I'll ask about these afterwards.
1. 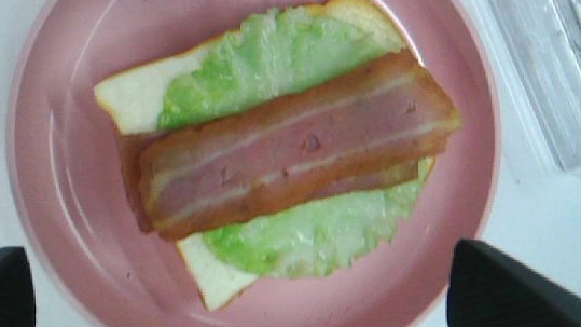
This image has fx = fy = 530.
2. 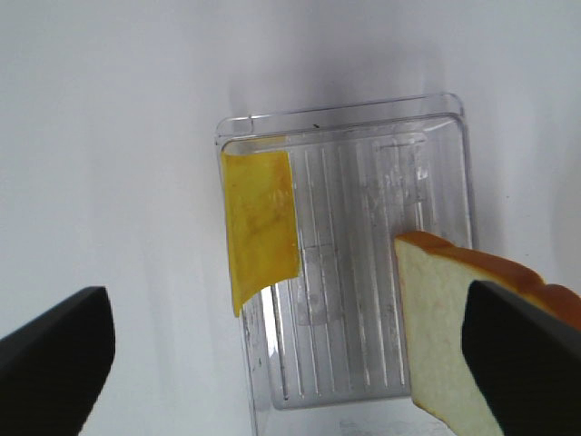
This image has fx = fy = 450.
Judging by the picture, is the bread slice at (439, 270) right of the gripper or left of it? Right.
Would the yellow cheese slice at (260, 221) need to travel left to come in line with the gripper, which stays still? No.
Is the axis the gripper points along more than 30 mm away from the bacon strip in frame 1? No.
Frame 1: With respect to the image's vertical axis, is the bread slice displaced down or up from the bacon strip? Up.
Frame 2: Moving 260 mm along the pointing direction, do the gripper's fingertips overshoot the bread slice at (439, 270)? Yes.
